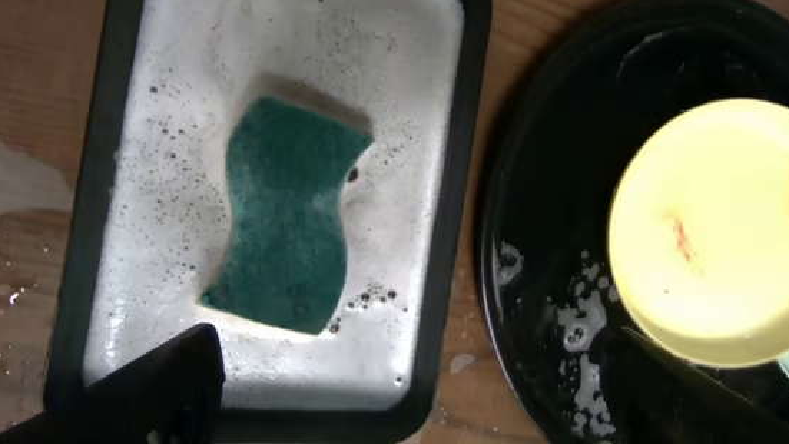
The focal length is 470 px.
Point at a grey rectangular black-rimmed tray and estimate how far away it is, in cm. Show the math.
Position in the image: (331, 20)
Edge pixels: (84, 152), (460, 213)
Size in the image = √((460 − 84)² + (213 − 152)²) = 381 px
Physical size ≈ 20.5 cm
Distance from the camera = focal length × physical size ÷ size in the image = 470 × 20.5 ÷ 381 = 25.3 cm
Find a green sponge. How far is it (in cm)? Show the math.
Position in the image: (297, 151)
Edge pixels: (265, 323), (306, 111)
Size in the image = √((306 − 265)² + (323 − 111)²) = 216 px
Physical size ≈ 11.3 cm
Distance from the camera = focal length × physical size ÷ size in the image = 470 × 11.3 ÷ 216 = 24.6 cm
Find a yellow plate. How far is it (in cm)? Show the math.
Position in the image: (735, 199)
Edge pixels: (735, 99), (735, 365)
Size in the image = 365 − 99 = 266 px
Physical size ≈ 18.5 cm
Distance from the camera = focal length × physical size ÷ size in the image = 470 × 18.5 ÷ 266 = 32.7 cm
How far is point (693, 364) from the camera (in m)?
0.334
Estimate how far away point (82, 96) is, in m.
0.240
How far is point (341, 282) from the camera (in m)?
0.256
